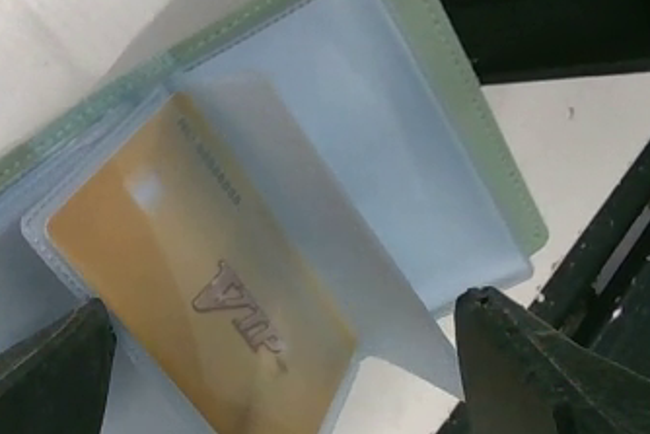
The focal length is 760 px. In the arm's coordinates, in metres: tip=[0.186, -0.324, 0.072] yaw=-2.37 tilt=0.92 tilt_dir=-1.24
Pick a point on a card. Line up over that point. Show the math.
Card: pixel (172, 238)
Spot straight below the gripper: (240, 287)
Error right in the picture ≈ -0.016 m
Error up in the picture ≈ 0.013 m
Picture right, in the arm's axes = (cos(yaw), sin(yaw)) = (cos(-2.37), sin(-2.37)) = (-0.717, -0.697)
Picture up, in the arm's axes = (-sin(yaw), cos(yaw)) = (0.697, -0.717)
Move = error right * picture right + error up * picture up = -0.016 * (-0.717, -0.697) + 0.013 * (0.697, -0.717) = (0.021, 0.002) m
Goal = tip + move = (0.186, -0.324) + (0.021, 0.002) = (0.207, -0.322) m
Distance to move = sqrt(0.021^2 + 0.002^2) = 0.021 m
Lined up before the move (within 0.02 m)? 0.021 >= 0.02, so no
